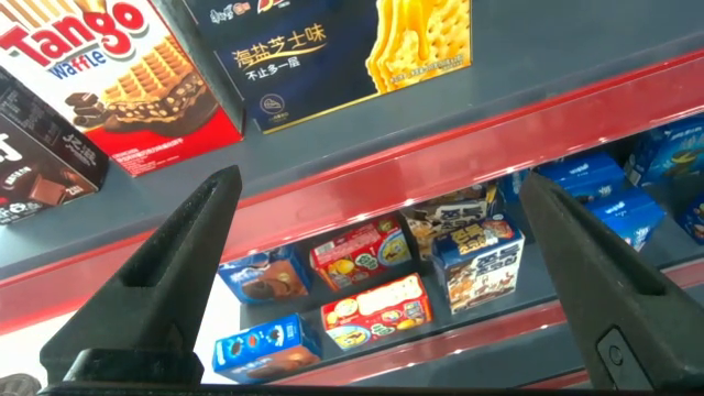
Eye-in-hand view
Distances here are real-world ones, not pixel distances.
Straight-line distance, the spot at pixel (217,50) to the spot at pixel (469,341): 51.0 centimetres.
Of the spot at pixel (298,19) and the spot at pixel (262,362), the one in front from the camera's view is the spot at pixel (298,19).
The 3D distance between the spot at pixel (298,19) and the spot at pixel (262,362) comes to 45.9 centimetres.
